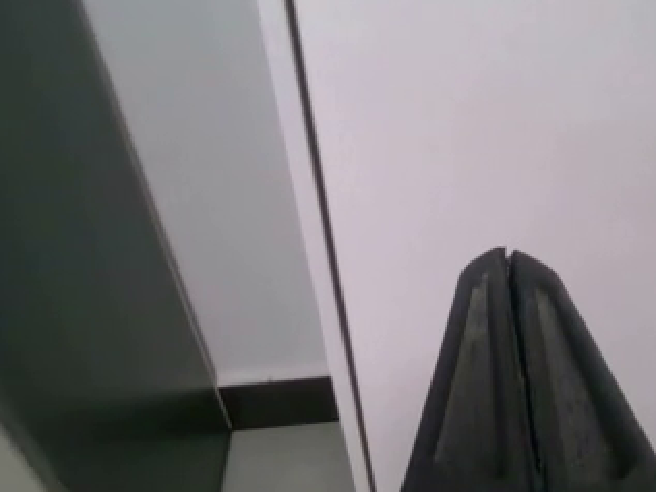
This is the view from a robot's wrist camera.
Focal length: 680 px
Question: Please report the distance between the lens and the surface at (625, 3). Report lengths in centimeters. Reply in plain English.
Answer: It's roughly 22.5 cm from the lens.

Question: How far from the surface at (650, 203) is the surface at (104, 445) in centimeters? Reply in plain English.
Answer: It comes to 36.1 cm.

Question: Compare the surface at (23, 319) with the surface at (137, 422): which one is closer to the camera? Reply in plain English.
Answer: Pretty sure it's the surface at (23, 319).

